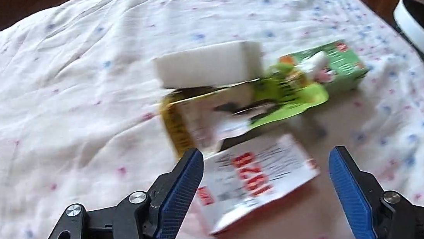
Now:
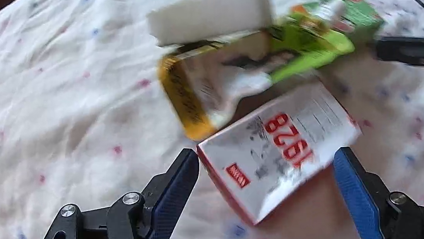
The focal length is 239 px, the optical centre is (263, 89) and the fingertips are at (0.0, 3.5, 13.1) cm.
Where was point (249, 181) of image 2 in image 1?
[213, 202]
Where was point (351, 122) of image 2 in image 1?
[312, 167]
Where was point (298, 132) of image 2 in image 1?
[261, 169]
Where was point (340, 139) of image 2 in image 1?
[298, 178]
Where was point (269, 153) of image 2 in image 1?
[233, 183]
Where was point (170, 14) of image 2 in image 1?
[171, 63]
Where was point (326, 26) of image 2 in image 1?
[307, 78]
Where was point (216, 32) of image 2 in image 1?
[209, 82]
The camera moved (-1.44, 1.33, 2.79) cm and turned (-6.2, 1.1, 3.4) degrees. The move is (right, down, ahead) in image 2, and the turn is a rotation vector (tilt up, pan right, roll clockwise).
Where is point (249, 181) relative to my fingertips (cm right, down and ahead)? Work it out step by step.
Match in image 1: (213, 202)
Lens distortion: too large to triangulate
Depth by eye ≈ 11.1 cm
Right of the camera ≈ -0.7 cm
Down from the camera ≈ 4.5 cm
Offset = (right, down, depth) − fingertips = (-0.7, 4.5, 11.1) − (0.0, 3.5, 13.1) = (-0.7, 1.0, -2.0) cm
Between the fingers? yes
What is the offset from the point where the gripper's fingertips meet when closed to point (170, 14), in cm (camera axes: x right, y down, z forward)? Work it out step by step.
Match in image 1: (171, 63)
Lens distortion: too large to triangulate
Depth by eye ≈ 13.6 cm
Right of the camera ≈ -5.8 cm
Down from the camera ≈ -4.6 cm
Offset = (right, down, depth) − fingertips = (-5.8, -4.6, 13.6) − (0.0, 3.5, 13.1) = (-5.8, -8.1, 0.5) cm
Between the fingers? no
